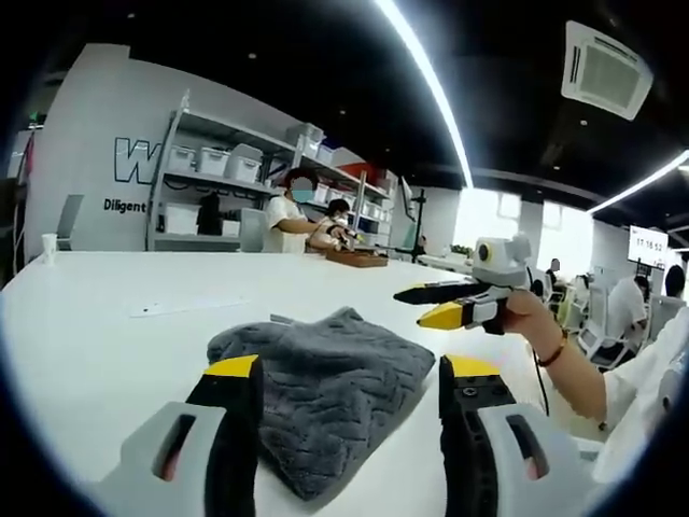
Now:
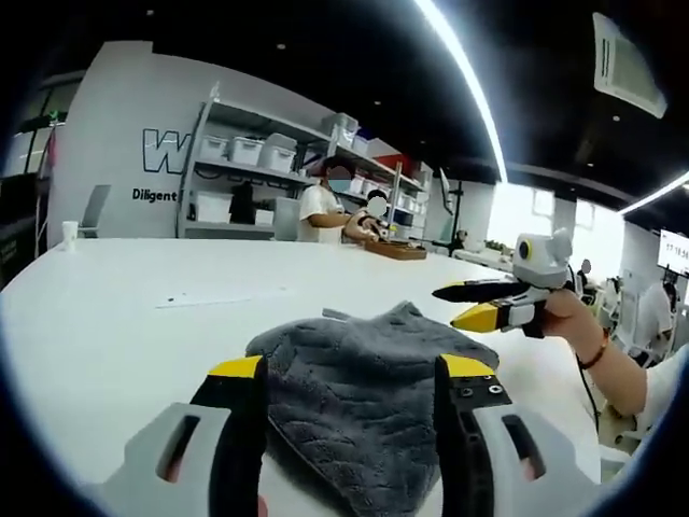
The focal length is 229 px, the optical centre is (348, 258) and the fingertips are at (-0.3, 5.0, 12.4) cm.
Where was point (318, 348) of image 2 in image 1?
[261, 345]
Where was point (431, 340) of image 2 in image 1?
[364, 340]
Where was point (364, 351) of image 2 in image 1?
[298, 347]
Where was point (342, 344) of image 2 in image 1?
[280, 341]
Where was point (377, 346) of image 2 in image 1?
[311, 343]
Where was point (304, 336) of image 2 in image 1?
[250, 336]
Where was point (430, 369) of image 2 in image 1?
[356, 363]
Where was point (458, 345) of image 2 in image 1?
[388, 344]
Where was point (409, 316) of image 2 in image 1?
[349, 320]
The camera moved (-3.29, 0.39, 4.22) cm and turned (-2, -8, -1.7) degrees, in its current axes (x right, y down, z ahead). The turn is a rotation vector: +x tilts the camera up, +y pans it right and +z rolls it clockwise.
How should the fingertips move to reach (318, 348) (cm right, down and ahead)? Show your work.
Match in image 1: (261, 345)
Lens distortion: too large to triangulate
Estimated depth ≈ 16.4 cm
Right of the camera ≈ -2.3 cm
Down from the camera ≈ 6.9 cm
Offset = (right, down, depth) - fingertips = (-2.3, 6.9, 16.4) - (-0.3, 5.0, 12.4) = (-2.0, 1.9, 4.0) cm
Would closing now pinch that exact spot? no
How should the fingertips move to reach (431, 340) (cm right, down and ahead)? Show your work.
Match in image 1: (364, 340)
Lens distortion: too large to triangulate
Estimated depth ≈ 22.1 cm
Right of the camera ≈ 8.8 cm
Down from the camera ≈ 8.8 cm
Offset = (right, down, depth) - fingertips = (8.8, 8.8, 22.1) - (-0.3, 5.0, 12.4) = (9.1, 3.8, 9.7) cm
Would closing now pinch that exact spot? no
